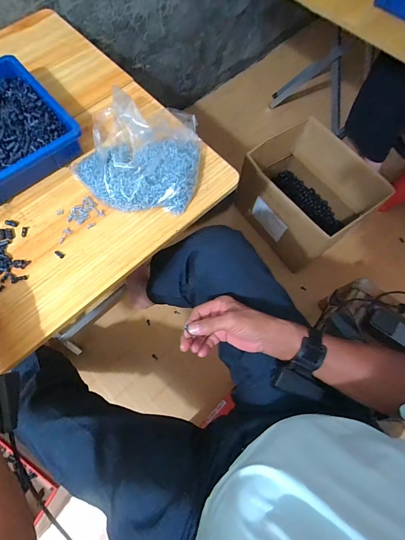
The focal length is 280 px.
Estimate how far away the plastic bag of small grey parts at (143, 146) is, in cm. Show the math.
Edge pixels: (75, 164), (189, 204)
Actual size ≈ 20.5 cm
Size in pixels = sqrt((189 - 75)^2 + (204 - 164)^2) = 121 px
Distance from the camera = focal length * actual size / size in pixels = 280 * 20.5 / 121 = 47.4 cm
